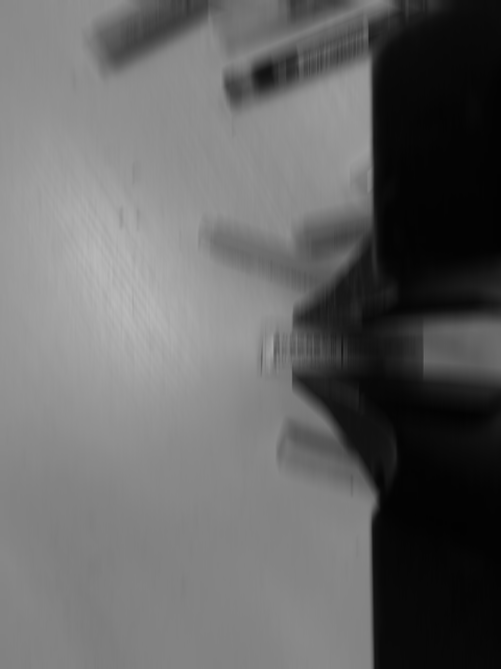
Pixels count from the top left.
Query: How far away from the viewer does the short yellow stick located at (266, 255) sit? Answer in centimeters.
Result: Depth: 15.7 cm.
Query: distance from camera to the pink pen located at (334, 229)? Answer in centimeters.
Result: I'd estimate 16.0 cm.
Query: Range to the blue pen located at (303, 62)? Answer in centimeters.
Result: About 15.7 cm from the camera.
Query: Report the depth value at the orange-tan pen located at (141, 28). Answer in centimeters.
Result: Roughly 15.5 cm.
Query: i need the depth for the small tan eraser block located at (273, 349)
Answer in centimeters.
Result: Maybe 14.1 cm.
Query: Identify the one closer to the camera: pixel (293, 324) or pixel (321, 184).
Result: It's pixel (293, 324).
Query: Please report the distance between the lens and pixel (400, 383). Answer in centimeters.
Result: I'd estimate 9.0 cm.
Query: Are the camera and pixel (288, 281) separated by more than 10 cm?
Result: yes
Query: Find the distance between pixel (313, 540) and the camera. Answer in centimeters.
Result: Pixel (313, 540) sits about 17.1 cm away.
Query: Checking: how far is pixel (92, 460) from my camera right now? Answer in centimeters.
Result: 16.7 cm, roughly.
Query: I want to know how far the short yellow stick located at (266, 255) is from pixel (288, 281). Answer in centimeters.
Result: The distance is about 1.6 cm.
